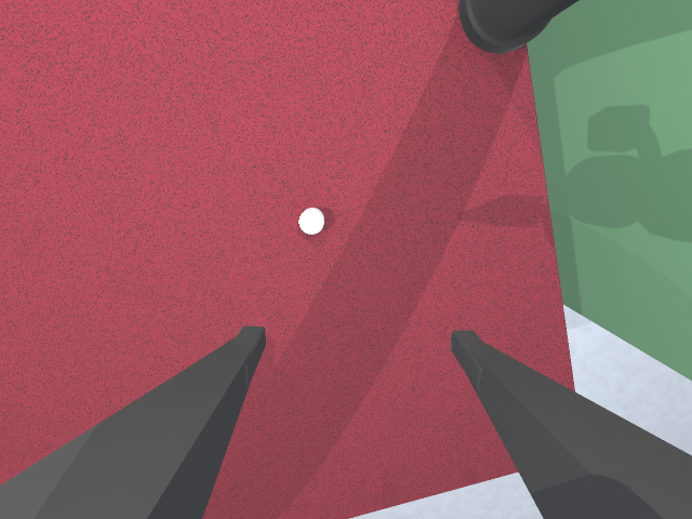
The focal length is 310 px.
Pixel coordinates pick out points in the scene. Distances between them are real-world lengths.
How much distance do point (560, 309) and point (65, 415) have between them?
674mm

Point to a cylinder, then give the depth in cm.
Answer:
(311, 221), 33.6 cm

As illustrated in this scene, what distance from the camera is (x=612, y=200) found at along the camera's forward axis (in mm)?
575

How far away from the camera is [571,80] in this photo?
579mm

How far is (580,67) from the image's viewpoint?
0.552 m

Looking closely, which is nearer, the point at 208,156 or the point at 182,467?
the point at 182,467

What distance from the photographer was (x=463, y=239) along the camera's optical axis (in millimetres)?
371

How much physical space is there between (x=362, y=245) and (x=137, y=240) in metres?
0.260

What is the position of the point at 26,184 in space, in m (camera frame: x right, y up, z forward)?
(-0.347, 0.082, 0.338)

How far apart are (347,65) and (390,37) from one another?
0.050m

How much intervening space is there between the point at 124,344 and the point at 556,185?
0.870 m

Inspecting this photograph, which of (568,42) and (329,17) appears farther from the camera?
(568,42)

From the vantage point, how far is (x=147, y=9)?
29.7cm

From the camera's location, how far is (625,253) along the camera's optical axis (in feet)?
1.917

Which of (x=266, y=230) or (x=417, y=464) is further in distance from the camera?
(x=417, y=464)

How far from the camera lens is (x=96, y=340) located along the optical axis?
1.287 ft

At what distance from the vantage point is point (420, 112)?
1.084ft

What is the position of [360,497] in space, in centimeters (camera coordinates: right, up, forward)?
(2.3, -36.9, 48.1)
